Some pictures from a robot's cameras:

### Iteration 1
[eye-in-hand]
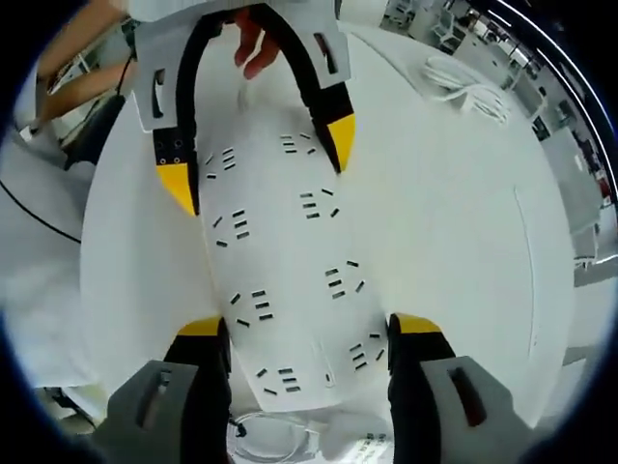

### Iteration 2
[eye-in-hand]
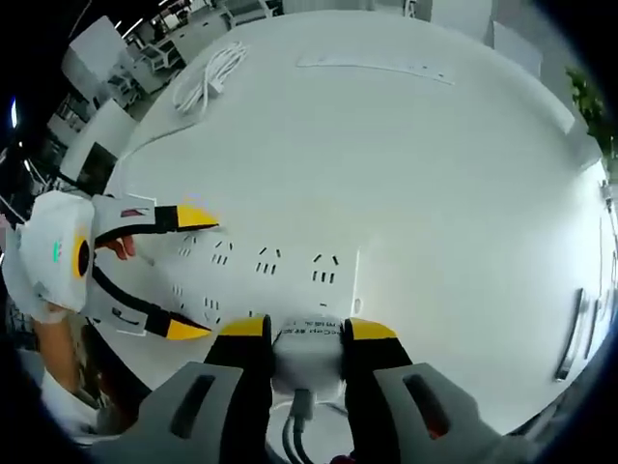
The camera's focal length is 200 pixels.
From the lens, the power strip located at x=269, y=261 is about 15.9 cm away.
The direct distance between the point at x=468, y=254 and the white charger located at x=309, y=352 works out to 18.0 cm.
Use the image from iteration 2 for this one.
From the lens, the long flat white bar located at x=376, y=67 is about 25.5 cm away.
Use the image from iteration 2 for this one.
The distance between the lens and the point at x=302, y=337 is 8.7 cm.
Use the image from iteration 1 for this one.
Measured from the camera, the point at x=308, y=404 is 8.2 cm away.
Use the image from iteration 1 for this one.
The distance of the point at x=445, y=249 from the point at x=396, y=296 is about 6.4 cm.
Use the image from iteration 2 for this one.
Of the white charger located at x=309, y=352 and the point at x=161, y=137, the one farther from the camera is the point at x=161, y=137.
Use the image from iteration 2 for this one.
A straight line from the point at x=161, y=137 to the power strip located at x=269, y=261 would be 35.6 cm long.
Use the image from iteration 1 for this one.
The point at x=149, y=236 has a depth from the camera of 12.7 cm.
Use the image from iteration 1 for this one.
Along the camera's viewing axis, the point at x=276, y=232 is 11.0 cm out.
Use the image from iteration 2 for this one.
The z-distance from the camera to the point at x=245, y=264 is 16.1 cm.
